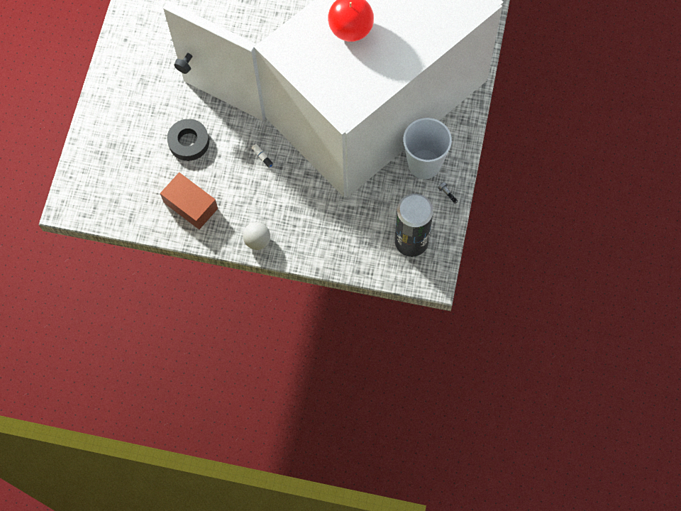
The ball @ [256, 235] sits 1.83 meters from the camera.
The bolt @ [447, 191] sits 1.89 meters from the camera.
The cup @ [426, 146] sits 1.91 meters from the camera.
The spot at pixel [477, 30] sits 1.76 meters from the camera.
